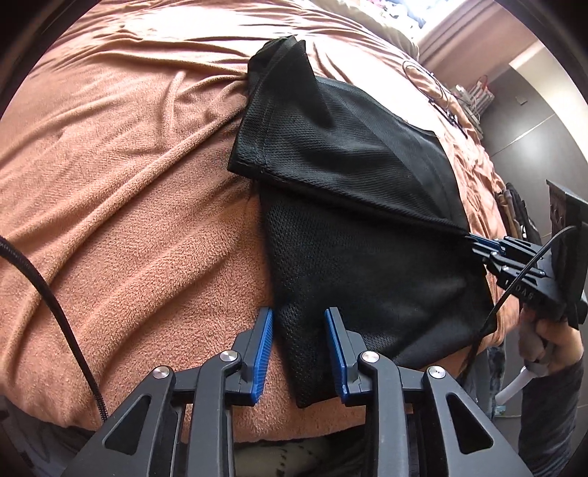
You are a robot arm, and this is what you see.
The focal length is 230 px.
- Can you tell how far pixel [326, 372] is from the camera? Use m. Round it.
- around 0.11 metres
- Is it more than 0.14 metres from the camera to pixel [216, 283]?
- no
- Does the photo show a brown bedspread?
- yes
